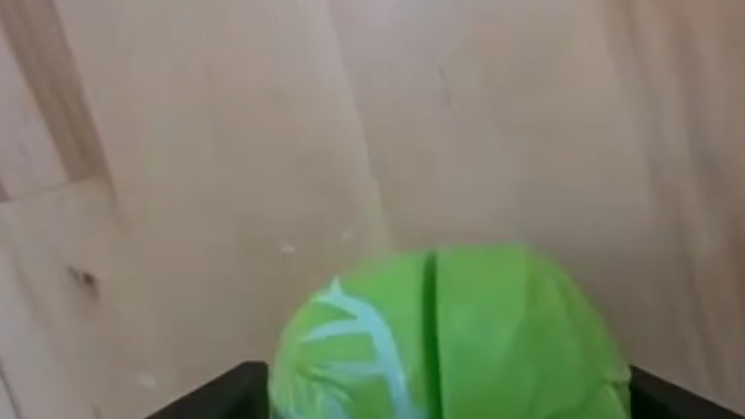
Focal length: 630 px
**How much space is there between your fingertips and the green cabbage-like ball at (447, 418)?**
1.2 in.

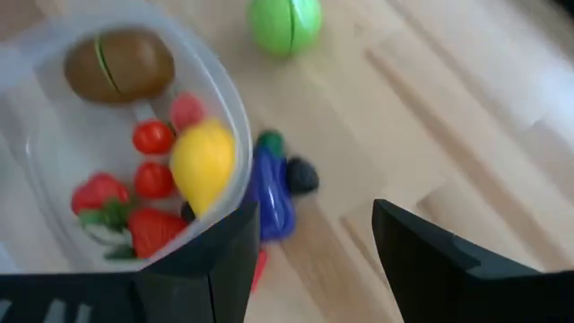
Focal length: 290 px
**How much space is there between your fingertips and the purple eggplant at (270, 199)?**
3.0 in.

